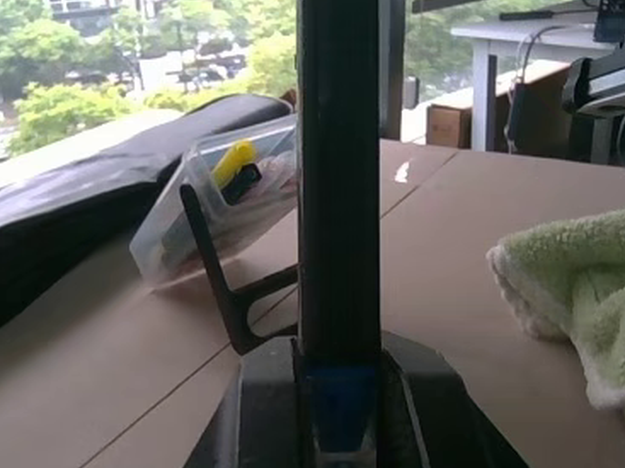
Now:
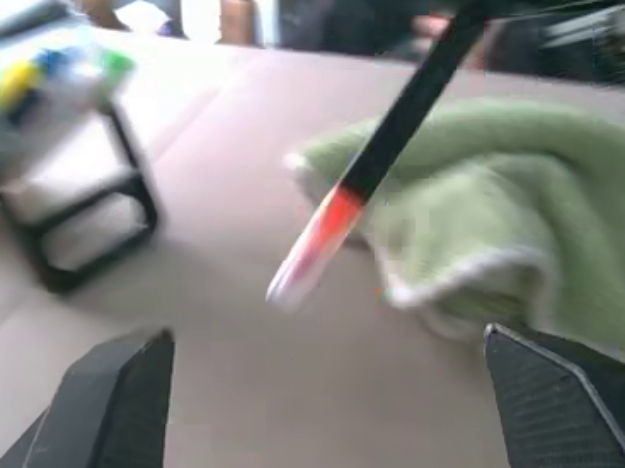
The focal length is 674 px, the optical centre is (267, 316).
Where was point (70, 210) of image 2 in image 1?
[270, 283]
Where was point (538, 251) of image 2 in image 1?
out of view
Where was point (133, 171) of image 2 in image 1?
hidden
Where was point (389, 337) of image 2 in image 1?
[585, 439]
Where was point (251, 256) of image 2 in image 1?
[441, 342]
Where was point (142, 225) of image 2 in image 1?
hidden
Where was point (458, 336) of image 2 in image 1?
out of view
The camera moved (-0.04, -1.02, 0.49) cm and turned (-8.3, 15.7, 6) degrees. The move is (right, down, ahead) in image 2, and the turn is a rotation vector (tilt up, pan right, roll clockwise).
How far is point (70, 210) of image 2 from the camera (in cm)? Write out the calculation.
In image 1: (270, 283)
Lens distortion: small
Corrected for the turn = (270, 283) rotated by (8.3, -15.7, -6) degrees = (70, 190)
Disparity in y = 190 − 210 = -20 px
Pixels from centre = 190 − 316 = -126 px
Depth = (focal length × move down − pixels from centre × move ahead) ÷ disparity = (674 × (-1.02) − (-126) × 0.49) ÷ (-20) = (-687.48 − (-61.74)) ÷ (-20) = -625.74 ÷ (-20) = 31.3 cm
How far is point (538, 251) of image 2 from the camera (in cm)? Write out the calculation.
In image 1: out of view, so can't triangulate
Estimated depth ≈ 24.4 cm
